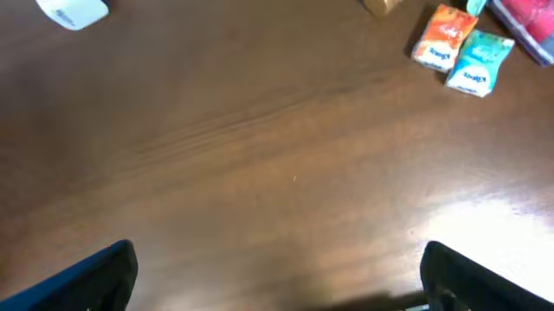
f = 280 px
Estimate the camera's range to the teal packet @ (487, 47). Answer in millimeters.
379 mm
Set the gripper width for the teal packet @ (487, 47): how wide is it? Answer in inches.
2.1 in
